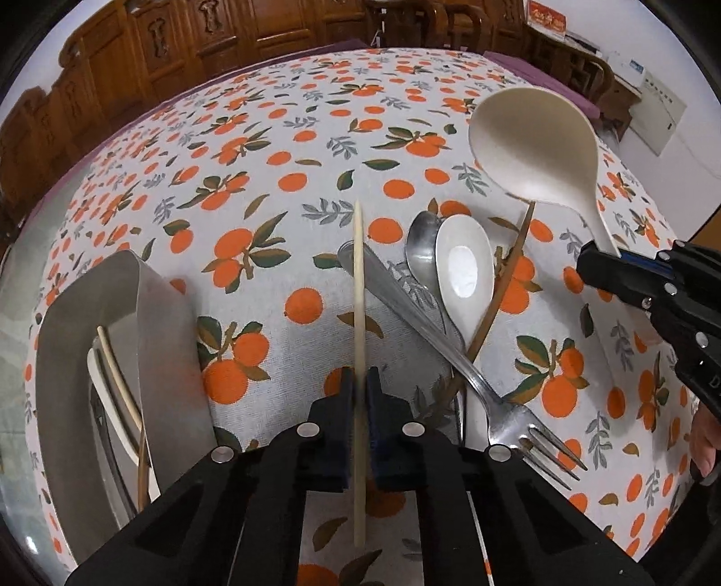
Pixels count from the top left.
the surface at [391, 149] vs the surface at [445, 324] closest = The surface at [445, 324]
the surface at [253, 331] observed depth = 143 millimetres
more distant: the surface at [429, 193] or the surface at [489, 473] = The surface at [429, 193]
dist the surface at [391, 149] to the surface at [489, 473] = 225 millimetres
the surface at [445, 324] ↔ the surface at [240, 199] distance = 168 millimetres
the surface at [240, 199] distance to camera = 185 millimetres
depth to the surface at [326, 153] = 203 millimetres
